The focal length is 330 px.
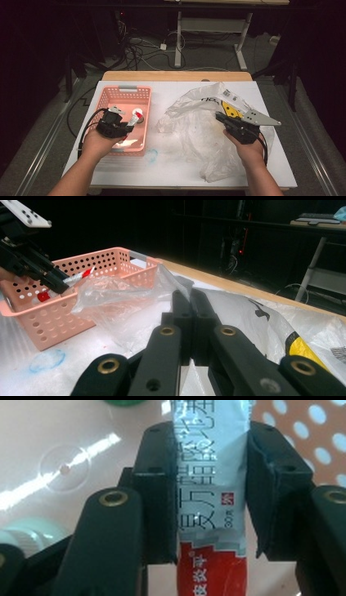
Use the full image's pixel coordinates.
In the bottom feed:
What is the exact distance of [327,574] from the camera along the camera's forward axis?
68mm

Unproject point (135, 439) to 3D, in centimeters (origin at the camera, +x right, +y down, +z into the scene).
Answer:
(-2.0, -3.2, 17.8)

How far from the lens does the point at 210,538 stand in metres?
0.094

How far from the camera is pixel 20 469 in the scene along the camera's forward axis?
173 millimetres

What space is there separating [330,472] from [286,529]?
0.078 m

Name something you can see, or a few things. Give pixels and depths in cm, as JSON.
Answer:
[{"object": "ointment tube", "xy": [208, 426], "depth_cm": 8.9}]

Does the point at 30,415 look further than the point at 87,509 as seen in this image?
Yes

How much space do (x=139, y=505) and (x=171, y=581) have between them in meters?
0.099

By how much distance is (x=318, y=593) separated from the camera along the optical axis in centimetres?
7.2

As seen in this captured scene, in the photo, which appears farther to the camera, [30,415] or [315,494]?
[30,415]

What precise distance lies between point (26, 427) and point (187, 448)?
4.86 inches

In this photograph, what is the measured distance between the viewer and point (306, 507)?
76 millimetres

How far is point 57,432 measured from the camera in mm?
178

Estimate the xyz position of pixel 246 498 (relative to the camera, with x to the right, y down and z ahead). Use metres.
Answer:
(0.022, 0.000, 0.097)

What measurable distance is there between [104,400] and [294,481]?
13.5cm

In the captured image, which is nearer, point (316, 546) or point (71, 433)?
point (316, 546)

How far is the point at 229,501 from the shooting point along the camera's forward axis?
0.094 meters

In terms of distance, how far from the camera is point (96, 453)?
0.577ft
